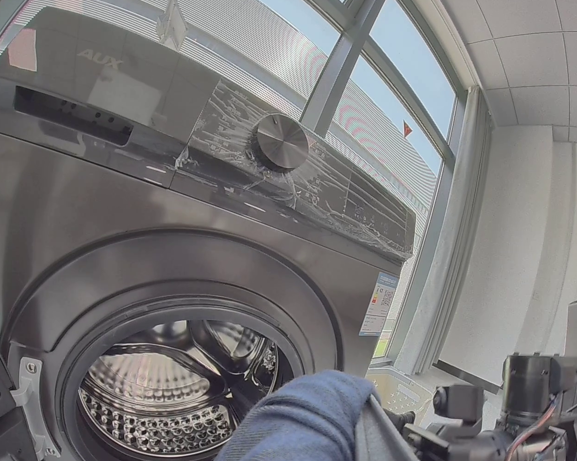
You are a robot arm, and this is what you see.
Roughly how far is pixel (x=263, y=316) from pixel (x=312, y=104) in the actual scene? I need it in feet. Round it. Number only.
4

Could you estimate how far pixel (x=337, y=190) is from the camera? I need it in feet. Round it. Number only.
1

Find the real distance, not the image one, between pixel (x=496, y=176) and pixel (x=337, y=190). I need it in feet. Round it. Number only.
9

Tell me the distance between pixel (x=492, y=375) and pixel (x=501, y=259). I need it in feet. Round it. Number only.
4

Give me the range from the camera to pixel (x=312, y=104). I need it in feet. Round it. Number only.
4

Tell me which of pixel (x=492, y=375) and pixel (x=496, y=176) sits nearer to the lens.
pixel (x=492, y=375)

Could you figure out which of pixel (x=263, y=316) and pixel (x=501, y=259) is farther away?
pixel (x=501, y=259)

distance camera pixel (x=393, y=342)
I need it in feet. Round it. Number only.
6

